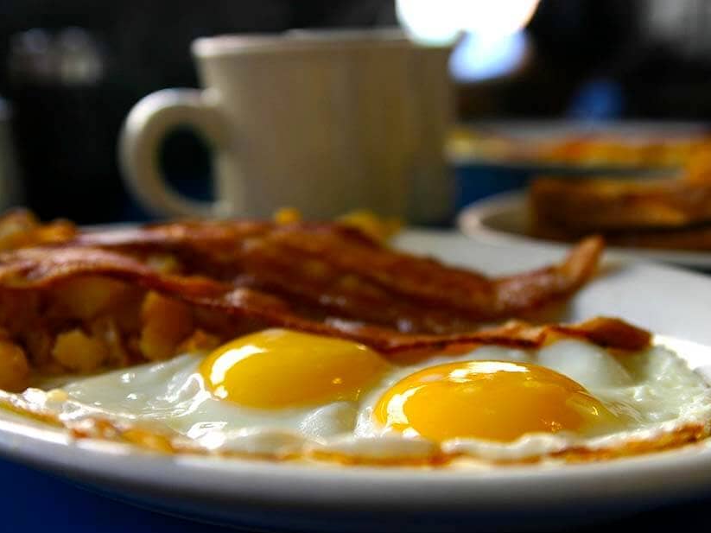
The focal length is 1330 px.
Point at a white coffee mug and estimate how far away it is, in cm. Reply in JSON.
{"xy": [304, 126], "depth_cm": 44.1}
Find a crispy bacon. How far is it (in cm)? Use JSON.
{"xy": [348, 273], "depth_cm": 32.0}
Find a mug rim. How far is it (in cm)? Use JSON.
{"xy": [303, 41], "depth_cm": 43.1}
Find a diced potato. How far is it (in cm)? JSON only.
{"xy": [90, 295], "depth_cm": 29.9}
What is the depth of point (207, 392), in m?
0.271
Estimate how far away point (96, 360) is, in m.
0.290
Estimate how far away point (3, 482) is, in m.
0.264
